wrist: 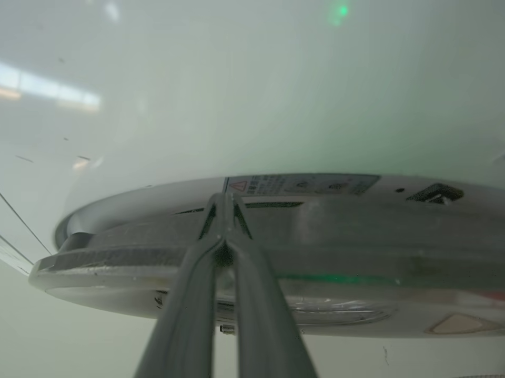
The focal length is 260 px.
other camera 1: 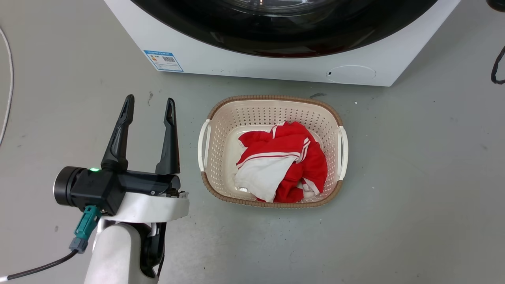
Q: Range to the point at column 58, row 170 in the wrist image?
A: 0.113 m
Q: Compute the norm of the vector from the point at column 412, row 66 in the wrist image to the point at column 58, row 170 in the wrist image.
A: 0.145 m
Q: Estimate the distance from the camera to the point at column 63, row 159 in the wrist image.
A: 0.106 m
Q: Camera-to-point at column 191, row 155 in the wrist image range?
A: 0.107 m
